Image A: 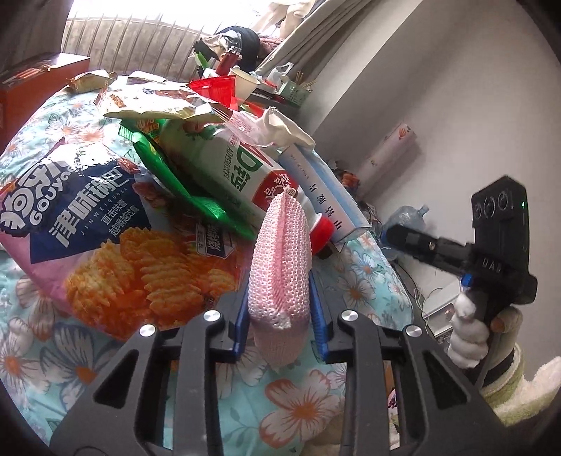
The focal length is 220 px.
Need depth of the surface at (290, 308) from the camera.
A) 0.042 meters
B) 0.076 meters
B

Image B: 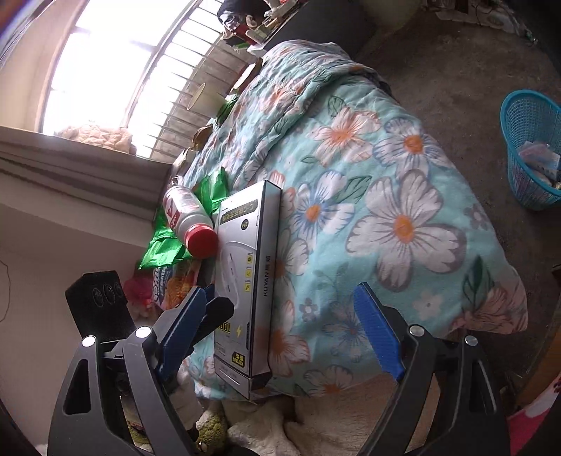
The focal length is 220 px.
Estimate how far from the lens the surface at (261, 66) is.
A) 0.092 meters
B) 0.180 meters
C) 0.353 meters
C

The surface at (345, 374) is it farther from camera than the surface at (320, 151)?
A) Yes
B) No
B

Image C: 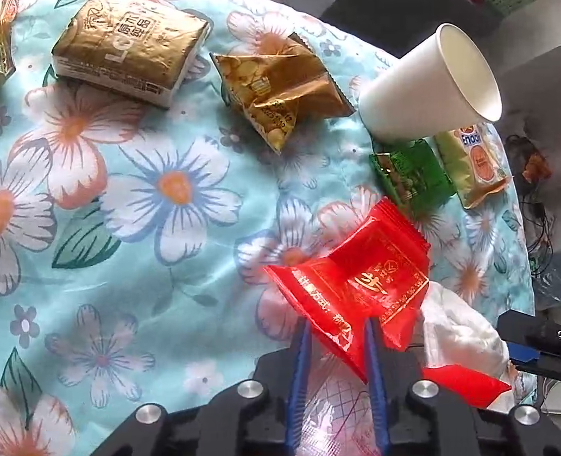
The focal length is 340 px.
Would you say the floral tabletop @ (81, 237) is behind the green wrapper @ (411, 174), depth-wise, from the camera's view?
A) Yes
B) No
B

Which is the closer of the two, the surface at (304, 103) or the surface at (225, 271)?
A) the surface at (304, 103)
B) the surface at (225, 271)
B

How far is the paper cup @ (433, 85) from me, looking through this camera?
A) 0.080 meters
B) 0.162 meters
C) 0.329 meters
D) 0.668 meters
B

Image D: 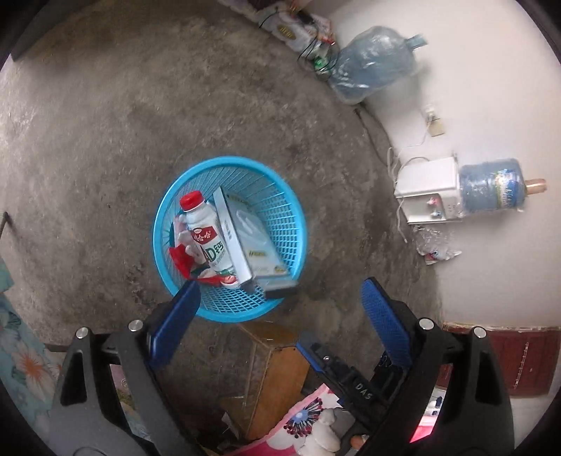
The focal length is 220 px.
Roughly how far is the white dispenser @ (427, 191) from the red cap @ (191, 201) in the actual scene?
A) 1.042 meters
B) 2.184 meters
A

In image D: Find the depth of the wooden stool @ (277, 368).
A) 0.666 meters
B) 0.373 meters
B

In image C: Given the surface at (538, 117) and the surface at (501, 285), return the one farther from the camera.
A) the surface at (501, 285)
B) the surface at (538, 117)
B

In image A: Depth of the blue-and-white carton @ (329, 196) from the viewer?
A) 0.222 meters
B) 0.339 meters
A

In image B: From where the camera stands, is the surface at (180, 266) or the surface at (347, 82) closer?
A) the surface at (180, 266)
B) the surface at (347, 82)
B

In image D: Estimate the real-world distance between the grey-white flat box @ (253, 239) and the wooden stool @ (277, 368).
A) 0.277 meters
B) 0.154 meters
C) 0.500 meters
A

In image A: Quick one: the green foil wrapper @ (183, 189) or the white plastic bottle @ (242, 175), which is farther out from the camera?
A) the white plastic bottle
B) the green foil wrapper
A

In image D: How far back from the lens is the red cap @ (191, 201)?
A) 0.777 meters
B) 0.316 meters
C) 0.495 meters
B

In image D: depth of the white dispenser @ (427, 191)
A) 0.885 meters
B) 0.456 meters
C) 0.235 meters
A

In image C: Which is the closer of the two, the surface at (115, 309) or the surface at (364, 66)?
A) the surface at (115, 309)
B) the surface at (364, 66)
A

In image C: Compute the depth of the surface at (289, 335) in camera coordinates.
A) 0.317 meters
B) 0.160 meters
B

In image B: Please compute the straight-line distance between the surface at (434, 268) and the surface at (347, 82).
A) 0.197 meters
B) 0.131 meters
A

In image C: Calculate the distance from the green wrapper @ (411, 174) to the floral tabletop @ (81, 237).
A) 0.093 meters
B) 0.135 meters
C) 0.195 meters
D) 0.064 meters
C

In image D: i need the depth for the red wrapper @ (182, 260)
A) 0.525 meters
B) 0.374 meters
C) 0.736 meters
B

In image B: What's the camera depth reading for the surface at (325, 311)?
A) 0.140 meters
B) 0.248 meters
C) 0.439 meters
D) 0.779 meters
A

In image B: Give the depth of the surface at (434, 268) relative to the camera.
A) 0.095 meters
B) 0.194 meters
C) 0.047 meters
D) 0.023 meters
A

